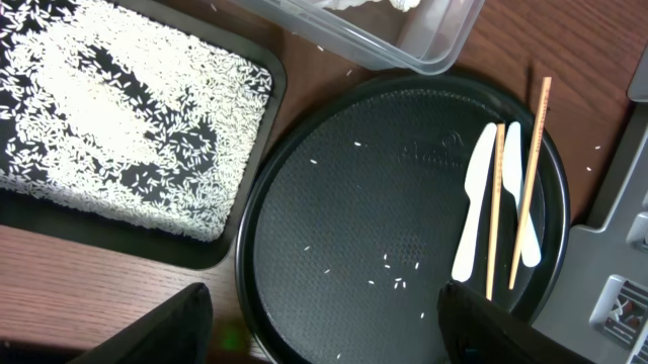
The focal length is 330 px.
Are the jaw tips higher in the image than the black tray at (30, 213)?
No.

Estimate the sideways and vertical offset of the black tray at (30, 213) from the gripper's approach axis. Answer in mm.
Move the gripper 232 mm to the left and 63 mm down.

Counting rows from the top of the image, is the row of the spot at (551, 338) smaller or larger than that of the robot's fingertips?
The row number is larger for the spot at (551, 338).

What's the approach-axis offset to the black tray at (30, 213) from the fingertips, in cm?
Still 14.8 cm.

